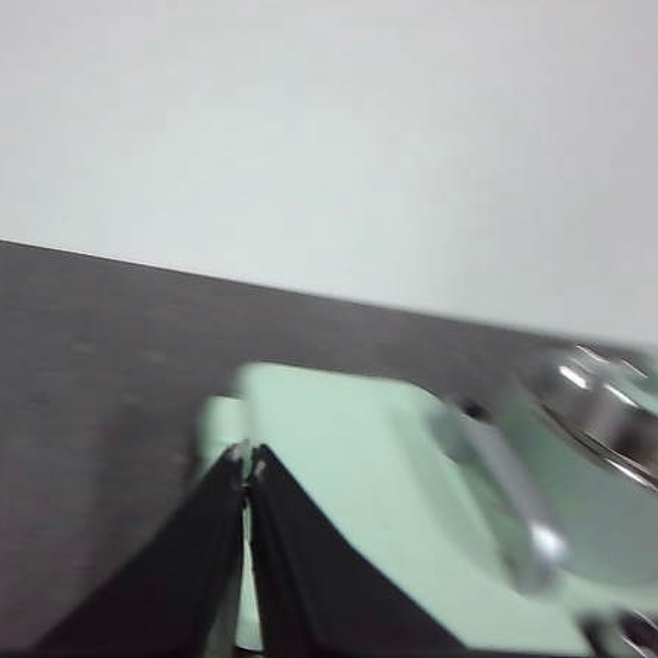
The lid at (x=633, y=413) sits 0.41 metres from the gripper's fingertips.
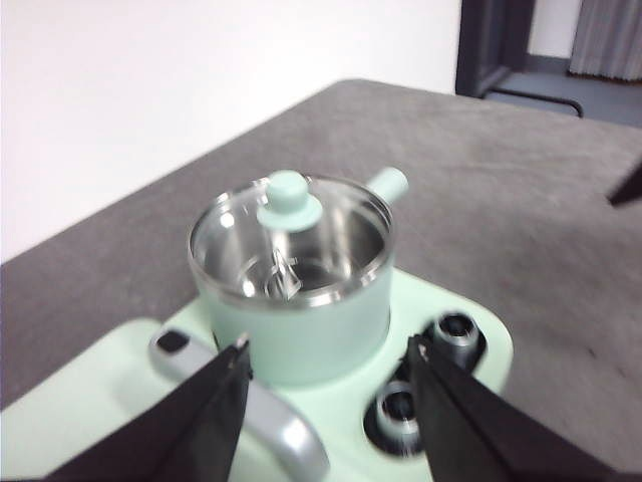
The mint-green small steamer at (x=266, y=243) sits 0.30 metres from the gripper's fingertips.
